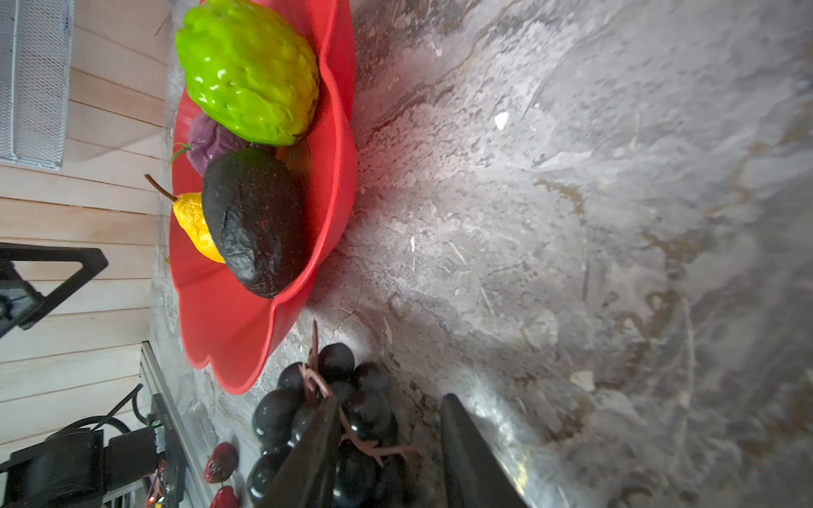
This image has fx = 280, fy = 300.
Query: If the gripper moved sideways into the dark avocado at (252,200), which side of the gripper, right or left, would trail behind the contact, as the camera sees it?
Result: right
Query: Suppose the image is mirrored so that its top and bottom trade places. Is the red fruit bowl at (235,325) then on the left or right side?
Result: left
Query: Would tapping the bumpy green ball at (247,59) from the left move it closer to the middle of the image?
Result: yes
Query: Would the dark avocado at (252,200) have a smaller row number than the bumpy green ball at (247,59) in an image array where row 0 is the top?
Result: no
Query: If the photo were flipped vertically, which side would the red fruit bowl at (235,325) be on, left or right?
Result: left
